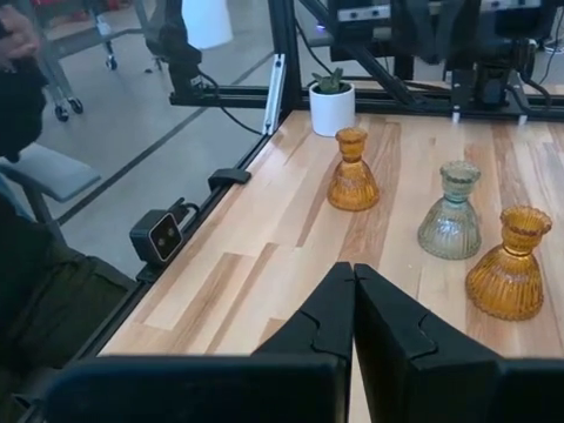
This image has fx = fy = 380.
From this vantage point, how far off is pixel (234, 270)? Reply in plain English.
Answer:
Somewhere near 41.7 centimetres.
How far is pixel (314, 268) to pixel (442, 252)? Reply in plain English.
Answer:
Just about 13.5 centimetres.
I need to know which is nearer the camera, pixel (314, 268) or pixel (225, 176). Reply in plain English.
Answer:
Looks like pixel (314, 268).
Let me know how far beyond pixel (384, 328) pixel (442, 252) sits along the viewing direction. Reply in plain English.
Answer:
Estimated 32.0 centimetres.
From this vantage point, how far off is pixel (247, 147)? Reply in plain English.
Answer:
Looks like 63.1 centimetres.
